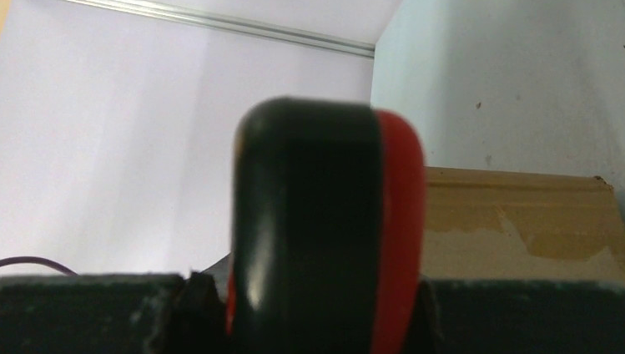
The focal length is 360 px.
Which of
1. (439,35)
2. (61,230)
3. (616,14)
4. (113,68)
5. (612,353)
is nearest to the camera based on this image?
(612,353)

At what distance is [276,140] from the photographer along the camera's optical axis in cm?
4.9

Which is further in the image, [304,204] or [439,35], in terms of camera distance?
[439,35]

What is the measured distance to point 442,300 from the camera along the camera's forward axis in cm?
3.6

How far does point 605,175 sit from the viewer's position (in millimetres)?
248

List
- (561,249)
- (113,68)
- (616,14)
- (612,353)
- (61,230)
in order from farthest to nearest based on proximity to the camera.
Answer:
(113,68), (61,230), (616,14), (561,249), (612,353)

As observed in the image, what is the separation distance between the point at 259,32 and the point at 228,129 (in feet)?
0.922

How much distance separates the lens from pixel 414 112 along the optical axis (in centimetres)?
62.1

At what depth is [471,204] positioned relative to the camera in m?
0.208

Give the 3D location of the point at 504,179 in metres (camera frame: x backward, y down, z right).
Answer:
(-0.218, 0.002, 0.117)

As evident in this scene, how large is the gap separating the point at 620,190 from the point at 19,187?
3.492 ft

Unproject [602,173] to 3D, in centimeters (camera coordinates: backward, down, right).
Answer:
(-25.1, -0.3, 20.5)

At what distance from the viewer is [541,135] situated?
31.4 cm

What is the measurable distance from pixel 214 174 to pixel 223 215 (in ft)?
0.351

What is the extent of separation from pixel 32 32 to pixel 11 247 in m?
0.523

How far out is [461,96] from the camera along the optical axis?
0.463m

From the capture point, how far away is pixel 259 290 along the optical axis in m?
0.050

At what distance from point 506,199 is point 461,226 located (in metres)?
0.038

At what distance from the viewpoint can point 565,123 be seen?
0.948ft

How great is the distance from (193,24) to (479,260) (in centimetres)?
96.3

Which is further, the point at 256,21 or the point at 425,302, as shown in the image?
the point at 256,21

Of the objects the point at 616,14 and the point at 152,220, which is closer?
the point at 616,14

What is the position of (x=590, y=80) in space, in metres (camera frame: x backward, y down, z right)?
(-0.271, -0.074, 0.213)
